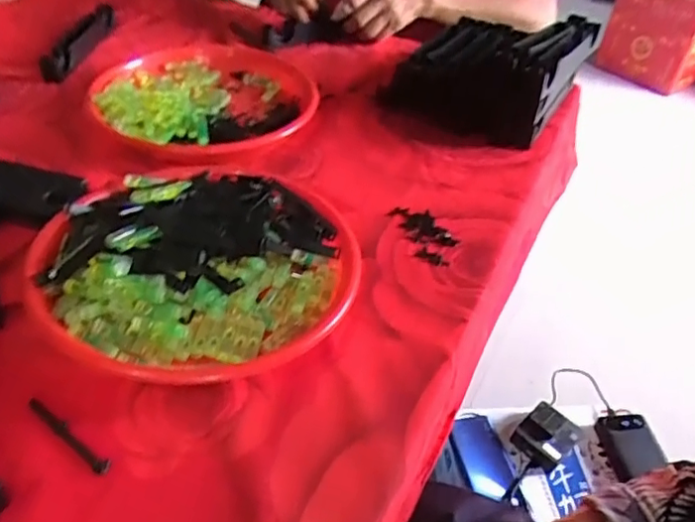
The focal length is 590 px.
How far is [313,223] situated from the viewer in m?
0.50

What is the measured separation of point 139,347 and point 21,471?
10.3 cm

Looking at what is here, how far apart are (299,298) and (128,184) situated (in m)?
0.20

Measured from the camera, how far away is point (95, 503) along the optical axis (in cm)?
34.3

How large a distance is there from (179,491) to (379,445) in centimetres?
13.4

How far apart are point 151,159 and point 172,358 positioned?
0.27 m

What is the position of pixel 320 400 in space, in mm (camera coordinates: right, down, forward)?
(-19, 100, 419)

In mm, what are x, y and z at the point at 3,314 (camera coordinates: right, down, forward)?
(-254, 39, 430)

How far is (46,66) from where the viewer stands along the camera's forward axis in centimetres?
70.6

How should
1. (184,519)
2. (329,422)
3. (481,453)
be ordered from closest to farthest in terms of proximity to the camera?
(184,519), (329,422), (481,453)

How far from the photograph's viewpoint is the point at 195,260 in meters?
0.44

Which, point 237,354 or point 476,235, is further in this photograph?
point 476,235

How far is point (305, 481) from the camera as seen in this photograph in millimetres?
372

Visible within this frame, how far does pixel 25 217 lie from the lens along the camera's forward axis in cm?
51.3

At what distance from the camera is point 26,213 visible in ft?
1.69

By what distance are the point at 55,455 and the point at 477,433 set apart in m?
0.62

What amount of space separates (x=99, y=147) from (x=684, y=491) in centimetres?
58.5

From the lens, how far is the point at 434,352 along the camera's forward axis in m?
0.45

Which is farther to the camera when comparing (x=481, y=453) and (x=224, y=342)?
(x=481, y=453)

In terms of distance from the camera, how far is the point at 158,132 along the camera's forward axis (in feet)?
2.01

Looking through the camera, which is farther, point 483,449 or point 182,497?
point 483,449

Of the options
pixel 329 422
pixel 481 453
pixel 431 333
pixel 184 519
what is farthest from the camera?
pixel 481 453

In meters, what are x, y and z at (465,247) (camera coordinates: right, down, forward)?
(0.110, -0.012, 0.552)
